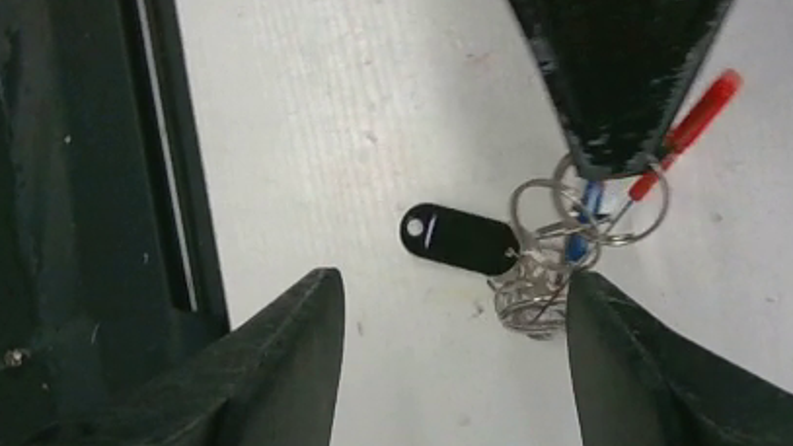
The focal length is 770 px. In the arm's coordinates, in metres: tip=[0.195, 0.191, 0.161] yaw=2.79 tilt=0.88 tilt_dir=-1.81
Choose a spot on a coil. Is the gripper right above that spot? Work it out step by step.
Coil: pixel (534, 291)
Going straight down, the gripper lands at: (510, 238)
Error right in the image: about 0.010 m
Error up in the image: about -0.021 m
Image right, in the arm's axes = (cos(yaw), sin(yaw)) = (cos(2.79), sin(2.79)) = (-0.939, 0.344)
Image up, in the arm's axes = (-sin(yaw), cos(yaw)) = (-0.344, -0.939)
Move = error right * image right + error up * image up = 0.010 * (-0.939, 0.344) + (-0.021) * (-0.344, -0.939) = (-0.002, 0.023) m
Target = tip + move = (0.195, 0.191) + (-0.002, 0.023) = (0.193, 0.214) m
Distance to move = sqrt((-0.002)^2 + 0.023^2) = 0.023 m
Lined up (within 0.02 m)? 0.023 >= 0.02, so no
